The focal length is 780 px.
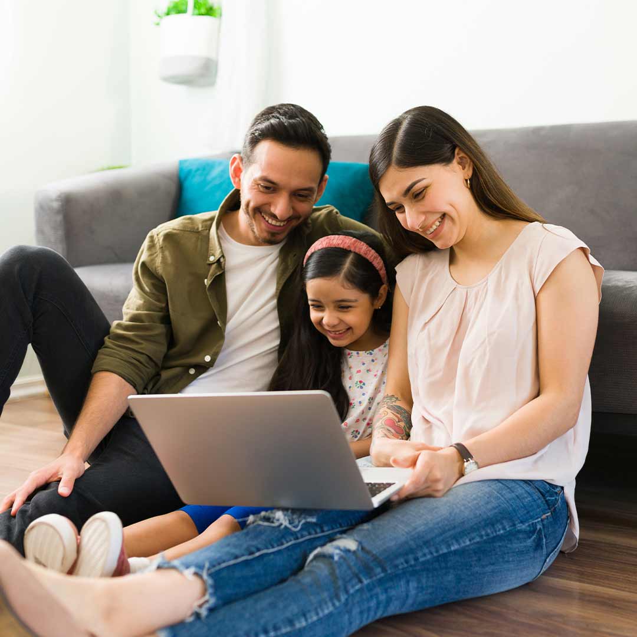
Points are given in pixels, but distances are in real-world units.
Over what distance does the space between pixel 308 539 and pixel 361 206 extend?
4.15 ft

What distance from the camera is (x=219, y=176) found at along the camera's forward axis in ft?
7.84

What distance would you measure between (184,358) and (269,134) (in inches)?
18.6

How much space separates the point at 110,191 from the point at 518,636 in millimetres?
1793

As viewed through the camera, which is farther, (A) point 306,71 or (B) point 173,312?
(A) point 306,71

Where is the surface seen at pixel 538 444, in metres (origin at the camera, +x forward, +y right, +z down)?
(1.15, 0.32, 0.19)

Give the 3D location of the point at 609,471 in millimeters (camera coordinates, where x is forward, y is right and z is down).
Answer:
(1890, 705, 371)

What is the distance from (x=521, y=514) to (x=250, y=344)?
26.6 inches

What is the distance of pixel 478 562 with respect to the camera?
3.51 ft

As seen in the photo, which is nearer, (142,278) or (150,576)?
(150,576)

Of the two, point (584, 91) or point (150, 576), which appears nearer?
point (150, 576)

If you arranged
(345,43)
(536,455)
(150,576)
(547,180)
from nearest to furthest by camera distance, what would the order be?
(150,576) < (536,455) < (547,180) < (345,43)

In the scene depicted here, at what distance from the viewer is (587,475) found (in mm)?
1862

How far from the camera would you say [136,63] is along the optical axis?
3.16 m

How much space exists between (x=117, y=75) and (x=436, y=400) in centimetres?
237

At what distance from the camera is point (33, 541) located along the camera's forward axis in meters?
1.05

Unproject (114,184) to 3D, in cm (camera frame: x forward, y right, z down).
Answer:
(238, -62, -41)

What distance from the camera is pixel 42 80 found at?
2.79m

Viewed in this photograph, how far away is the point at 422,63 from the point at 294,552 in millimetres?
1875

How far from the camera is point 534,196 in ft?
6.49

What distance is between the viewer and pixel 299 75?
9.14ft

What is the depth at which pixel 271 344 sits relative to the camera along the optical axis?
1.59m

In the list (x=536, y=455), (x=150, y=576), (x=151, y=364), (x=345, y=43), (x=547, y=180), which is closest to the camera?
(x=150, y=576)
